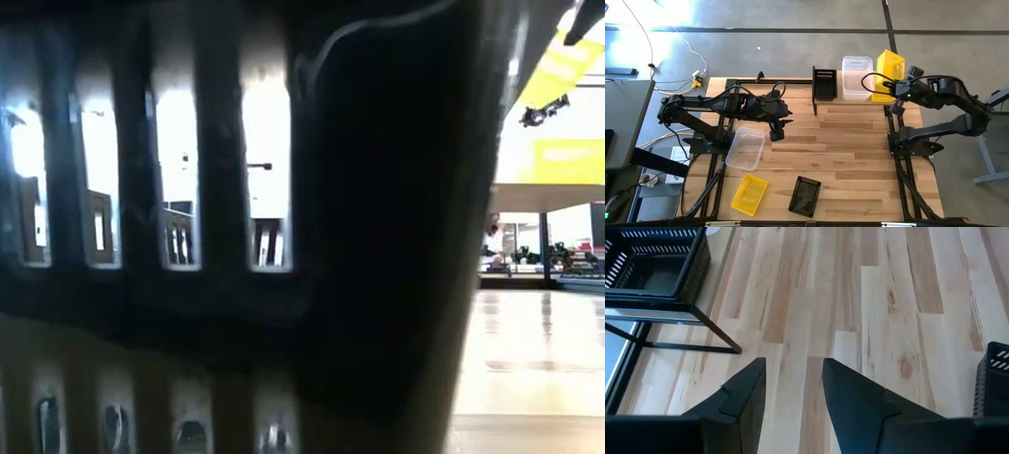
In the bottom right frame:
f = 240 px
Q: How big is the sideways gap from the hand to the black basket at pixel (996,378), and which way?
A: Right 30.2 cm
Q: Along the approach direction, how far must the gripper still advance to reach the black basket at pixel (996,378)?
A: 19.6 cm
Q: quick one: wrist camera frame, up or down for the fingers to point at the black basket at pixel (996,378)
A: Down
